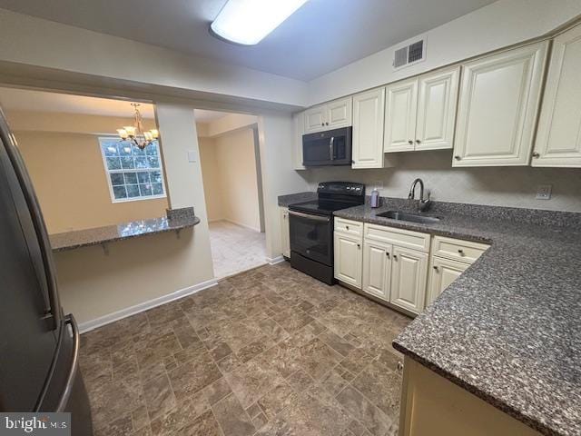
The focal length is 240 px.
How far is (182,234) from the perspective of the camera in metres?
2.73

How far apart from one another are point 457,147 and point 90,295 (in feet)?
11.7

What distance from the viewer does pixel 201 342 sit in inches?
79.5

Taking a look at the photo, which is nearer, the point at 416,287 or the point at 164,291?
the point at 416,287

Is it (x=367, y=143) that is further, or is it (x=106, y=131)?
(x=106, y=131)

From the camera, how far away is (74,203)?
15.5 ft

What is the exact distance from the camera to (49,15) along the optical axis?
62.2 inches

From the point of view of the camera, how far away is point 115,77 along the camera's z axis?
6.22 feet

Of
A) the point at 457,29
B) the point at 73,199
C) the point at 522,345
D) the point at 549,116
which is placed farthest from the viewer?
the point at 73,199

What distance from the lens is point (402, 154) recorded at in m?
2.58

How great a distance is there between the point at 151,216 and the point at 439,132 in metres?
6.02

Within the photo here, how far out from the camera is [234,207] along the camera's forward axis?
20.8 ft

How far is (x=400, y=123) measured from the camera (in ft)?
7.38

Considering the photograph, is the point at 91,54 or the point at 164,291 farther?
the point at 164,291

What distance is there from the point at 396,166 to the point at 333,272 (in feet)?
4.63

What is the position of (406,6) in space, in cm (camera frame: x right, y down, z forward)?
(80, -146, 163)

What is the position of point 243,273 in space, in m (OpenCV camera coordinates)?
(-0.66, 0.79, 3.31)

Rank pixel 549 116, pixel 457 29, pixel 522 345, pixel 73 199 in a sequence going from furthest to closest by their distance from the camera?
1. pixel 73 199
2. pixel 457 29
3. pixel 549 116
4. pixel 522 345

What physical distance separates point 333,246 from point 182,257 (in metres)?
1.77

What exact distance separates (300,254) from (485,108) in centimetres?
237

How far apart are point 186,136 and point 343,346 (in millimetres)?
2597

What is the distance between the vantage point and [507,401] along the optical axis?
52 cm

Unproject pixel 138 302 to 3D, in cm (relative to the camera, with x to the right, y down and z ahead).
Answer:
(-162, 91, 251)
